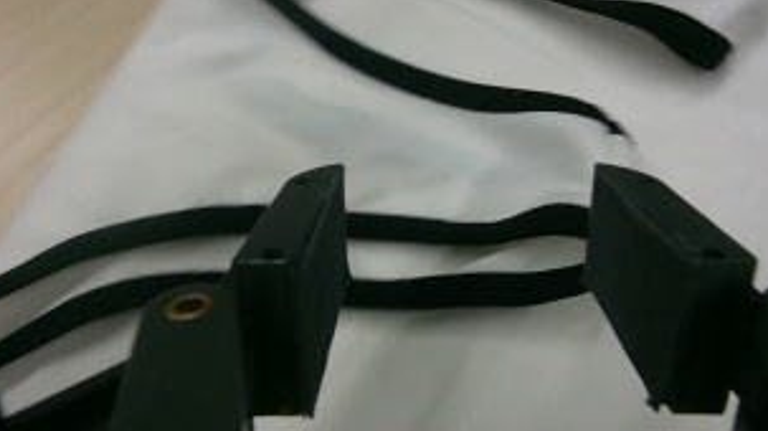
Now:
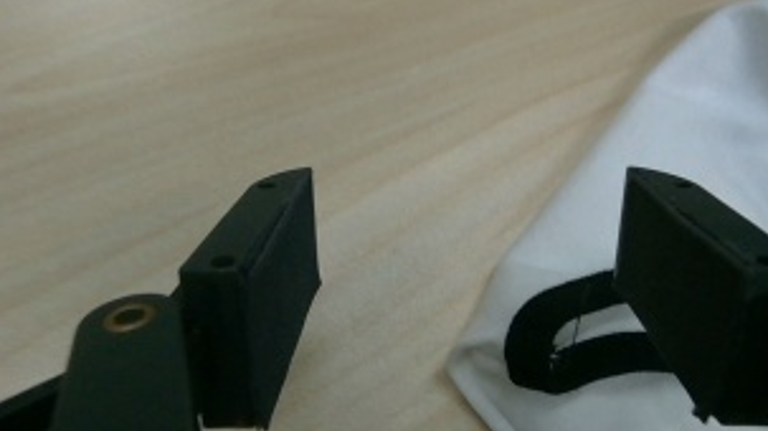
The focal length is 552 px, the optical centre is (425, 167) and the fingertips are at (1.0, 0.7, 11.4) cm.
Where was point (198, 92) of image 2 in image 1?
out of view
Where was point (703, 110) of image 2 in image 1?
[183, 56]
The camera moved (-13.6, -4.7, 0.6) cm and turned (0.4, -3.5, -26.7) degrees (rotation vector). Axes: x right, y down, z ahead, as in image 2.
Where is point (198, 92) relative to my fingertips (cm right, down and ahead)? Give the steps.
Match in image 1: out of view, so can't triangulate
Estimated depth: about 15.3 cm
Right of the camera = (x - centre x) * depth / focal length = (198 - 425) * 15.3 / 552 = -6.3 cm
Down from the camera = (y - centre y) * depth / focal length = (92 - 167) * 15.3 / 552 = -2.1 cm
Offset = (right, down, depth) - fingertips = (-6.3, -2.1, 15.3) - (1.0, 0.7, 11.4) = (-7.3, -2.8, 3.9) cm
Between the fingers? no
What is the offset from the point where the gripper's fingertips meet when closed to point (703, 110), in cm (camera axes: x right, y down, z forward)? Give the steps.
Match in image 1: (183, 56)
Lens distortion: small
Corrected for the turn = (183, 56) rotated by (-0.4, 3.5, 26.7) degrees = (294, -25)
Shift in x = 294 - 703 = -409 px
Pixels from centre = 294 - 425 = -131 px
Depth = (focal length * move right - pixels from centre * move ahead) / shift = (552 * (-13.6) - (-131) * 0.6) / (-409) = (-7507.2 - (-78.6)) / (-409) = -7428.6 / (-409) = 18.2 cm
Right of the camera = (x - centre x) * depth / focal length = (703 - 425) * 18.2 / 552 = 9.2 cm
Down from the camera = (y - centre y) * depth / focal length = (110 - 167) * 18.2 / 552 = -1.9 cm
Offset = (right, down, depth) - fingertips = (9.2, -1.9, 18.2) - (1.0, 0.7, 11.4) = (8.2, -2.6, 6.8) cm
Between the fingers? no
